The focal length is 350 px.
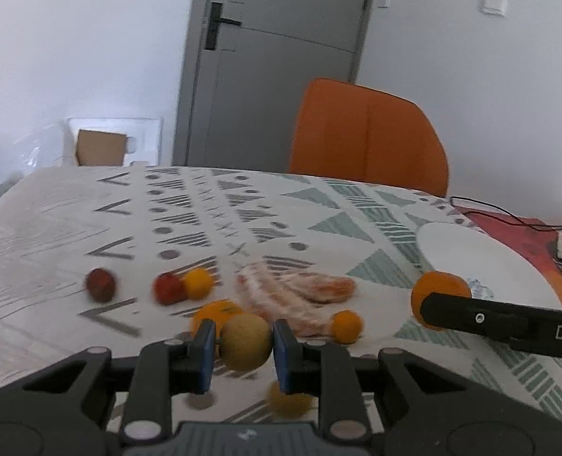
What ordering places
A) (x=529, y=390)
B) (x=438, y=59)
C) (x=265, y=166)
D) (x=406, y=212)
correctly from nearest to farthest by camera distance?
1. (x=529, y=390)
2. (x=406, y=212)
3. (x=438, y=59)
4. (x=265, y=166)

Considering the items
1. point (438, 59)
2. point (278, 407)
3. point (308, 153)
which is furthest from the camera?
point (438, 59)

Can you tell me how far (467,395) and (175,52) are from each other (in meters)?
1.65

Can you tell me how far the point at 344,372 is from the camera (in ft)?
0.28

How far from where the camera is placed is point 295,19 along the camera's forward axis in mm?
1473

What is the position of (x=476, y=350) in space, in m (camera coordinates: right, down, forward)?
(0.179, 0.106, 0.267)

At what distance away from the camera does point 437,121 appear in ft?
3.96

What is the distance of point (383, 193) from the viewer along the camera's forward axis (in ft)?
1.86

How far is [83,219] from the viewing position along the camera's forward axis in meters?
0.32

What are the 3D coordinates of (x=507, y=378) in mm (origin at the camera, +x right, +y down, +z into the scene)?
(204, 128, 242)

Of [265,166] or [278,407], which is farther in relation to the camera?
[265,166]

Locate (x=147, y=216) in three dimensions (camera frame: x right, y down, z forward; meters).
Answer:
(-0.137, -0.013, 0.345)

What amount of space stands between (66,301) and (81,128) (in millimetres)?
1494

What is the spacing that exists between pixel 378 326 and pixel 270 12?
5.220 feet

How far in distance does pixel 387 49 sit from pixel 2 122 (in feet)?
6.11

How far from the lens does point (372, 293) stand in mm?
311

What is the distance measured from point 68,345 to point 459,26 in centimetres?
143.7

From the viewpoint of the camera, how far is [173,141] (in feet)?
5.22

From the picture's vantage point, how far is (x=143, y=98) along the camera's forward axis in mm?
1449

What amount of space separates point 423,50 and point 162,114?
3.923 ft

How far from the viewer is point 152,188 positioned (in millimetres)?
409

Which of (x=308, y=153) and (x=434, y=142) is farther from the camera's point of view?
(x=434, y=142)

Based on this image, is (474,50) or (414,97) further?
(414,97)
